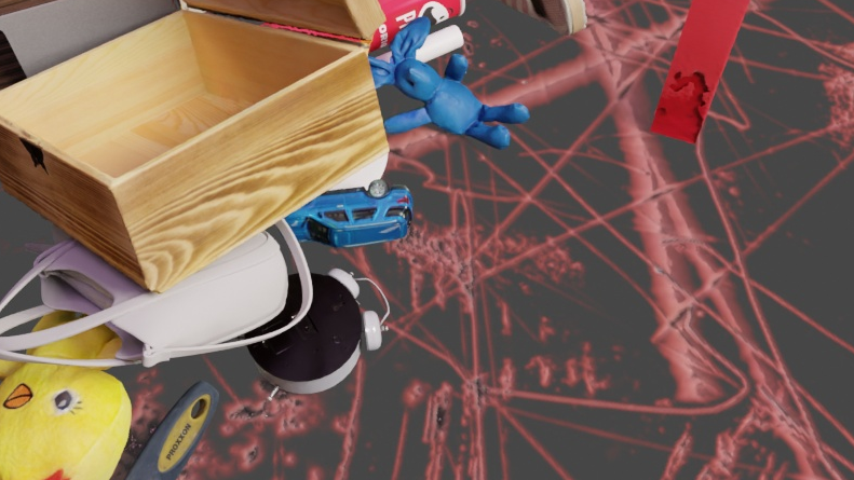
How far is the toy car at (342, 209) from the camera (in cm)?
85.3
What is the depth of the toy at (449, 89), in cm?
91.4
